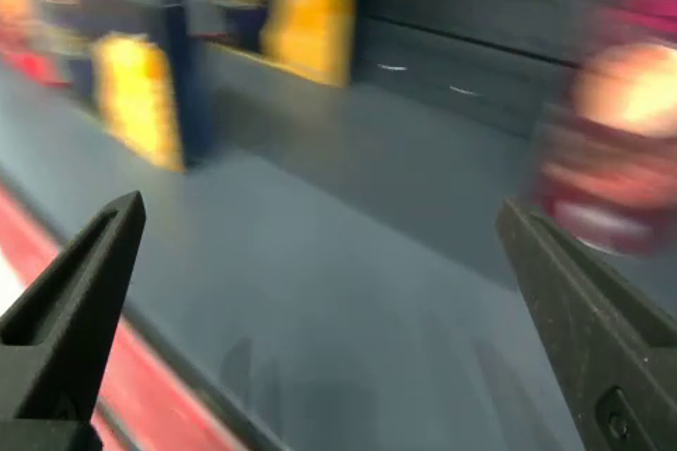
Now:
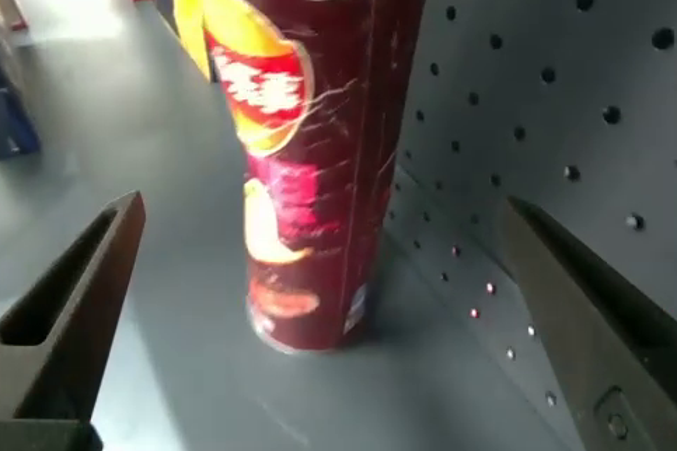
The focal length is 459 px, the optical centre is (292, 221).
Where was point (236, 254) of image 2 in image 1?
hidden
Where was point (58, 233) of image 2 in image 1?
[341, 242]
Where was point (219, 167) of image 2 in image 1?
[430, 152]
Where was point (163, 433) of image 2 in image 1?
hidden
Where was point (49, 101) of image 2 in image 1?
hidden
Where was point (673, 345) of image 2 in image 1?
on the gripper
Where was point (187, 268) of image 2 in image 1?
[498, 244]
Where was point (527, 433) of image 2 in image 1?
out of view
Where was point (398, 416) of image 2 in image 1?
out of view
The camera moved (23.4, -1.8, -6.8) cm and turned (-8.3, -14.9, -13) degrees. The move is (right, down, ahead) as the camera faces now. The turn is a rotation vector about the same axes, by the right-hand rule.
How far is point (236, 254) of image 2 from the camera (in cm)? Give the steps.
In image 1: hidden, so can't triangulate
Estimated depth ≈ 28.9 cm
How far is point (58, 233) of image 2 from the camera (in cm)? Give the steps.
In image 1: (341, 242)
Lens distortion: small
Corrected for the turn = (341, 242) rotated by (8.3, 14.9, 13) degrees = (469, 200)
Parallax in x = 469 - 58 = 411 px
Pixels from centre = 469 - 292 = 177 px
Depth = (focal length · move right - pixels from centre · move ahead) / parallax = (459 · 23.4 - 177 · (-6.8)) / 411 = (10740.6 - (-1203.6)) / 411 = 11944.2 / 411 = 29.1 cm
